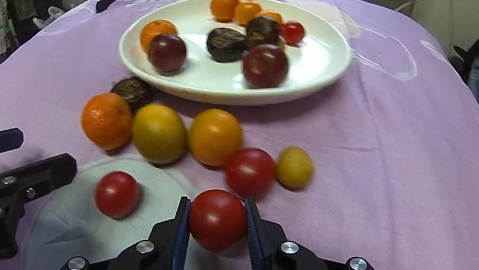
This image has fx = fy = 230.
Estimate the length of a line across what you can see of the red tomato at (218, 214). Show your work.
Actual span ≈ 3.1 cm
Opposite edges: (218, 189), (218, 252)
Apparent span = 252 - 189 = 63 px
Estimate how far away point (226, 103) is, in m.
0.170
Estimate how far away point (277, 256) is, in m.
0.075
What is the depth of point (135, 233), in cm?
13.2
